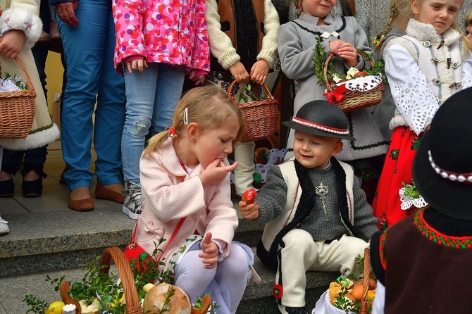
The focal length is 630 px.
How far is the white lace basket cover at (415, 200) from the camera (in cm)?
367.0
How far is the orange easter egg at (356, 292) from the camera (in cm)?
292.6
